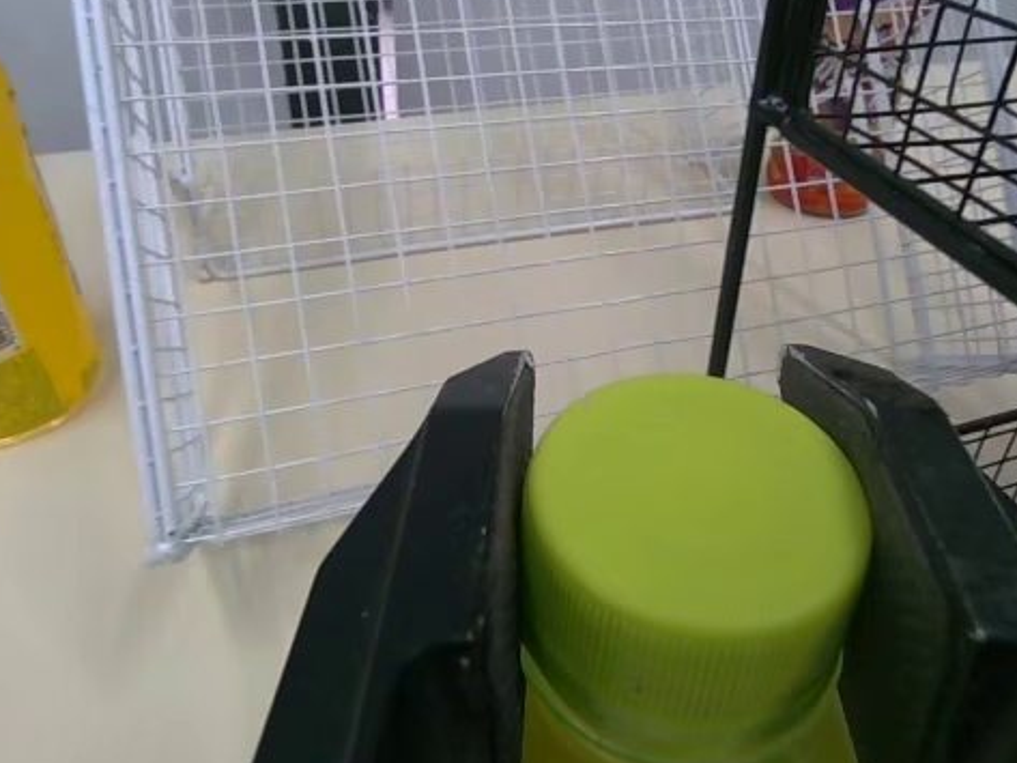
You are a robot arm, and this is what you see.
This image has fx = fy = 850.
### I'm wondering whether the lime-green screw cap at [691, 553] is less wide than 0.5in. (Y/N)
N.

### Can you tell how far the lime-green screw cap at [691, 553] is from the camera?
Somewhere near 2.6in.

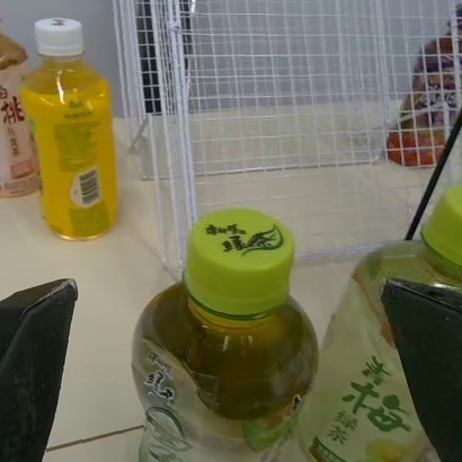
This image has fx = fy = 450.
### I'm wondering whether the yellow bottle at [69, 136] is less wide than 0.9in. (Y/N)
N.

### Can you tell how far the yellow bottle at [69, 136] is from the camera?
Somewhere near 11.9in.

